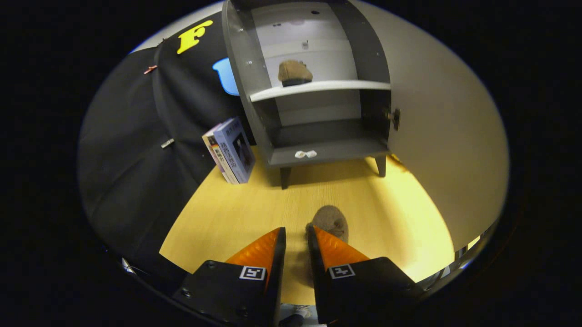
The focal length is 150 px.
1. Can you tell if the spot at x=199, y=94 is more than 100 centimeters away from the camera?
No.
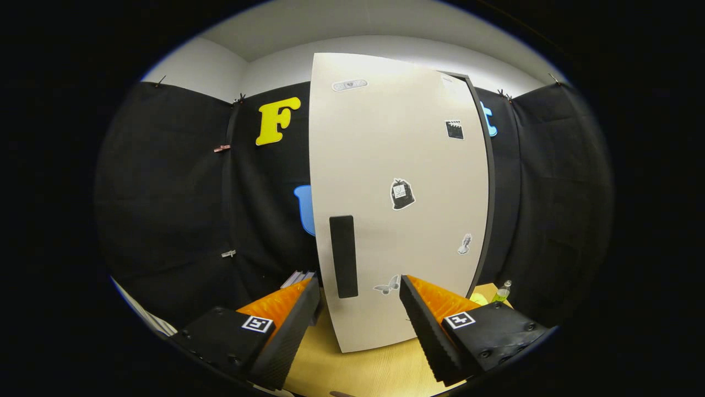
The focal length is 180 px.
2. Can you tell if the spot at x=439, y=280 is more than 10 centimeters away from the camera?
Yes.
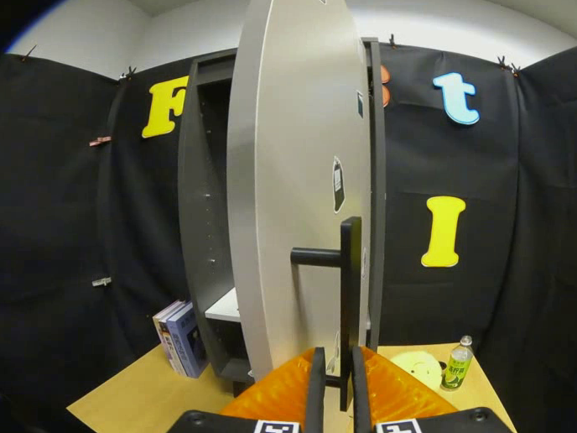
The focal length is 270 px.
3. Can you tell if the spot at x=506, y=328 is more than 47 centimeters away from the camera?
Yes.
